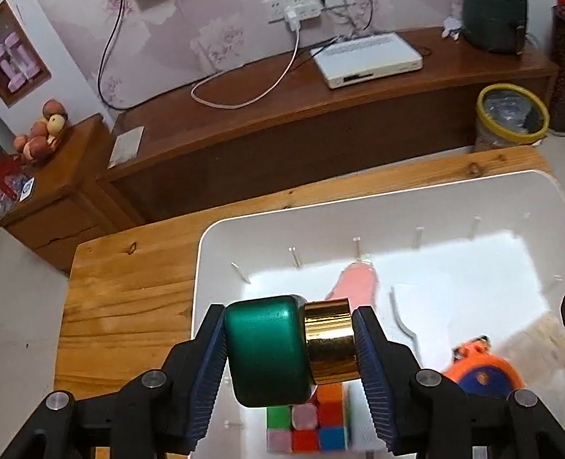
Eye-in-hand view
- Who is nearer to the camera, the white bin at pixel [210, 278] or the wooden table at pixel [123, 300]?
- the white bin
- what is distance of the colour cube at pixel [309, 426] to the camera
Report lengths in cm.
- about 19.8 cm
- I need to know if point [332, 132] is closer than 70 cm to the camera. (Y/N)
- N
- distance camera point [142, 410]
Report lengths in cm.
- about 6.1 cm
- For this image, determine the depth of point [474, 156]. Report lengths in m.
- about 0.354 m
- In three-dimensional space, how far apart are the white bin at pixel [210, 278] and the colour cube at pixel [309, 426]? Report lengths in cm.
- about 13.8 cm
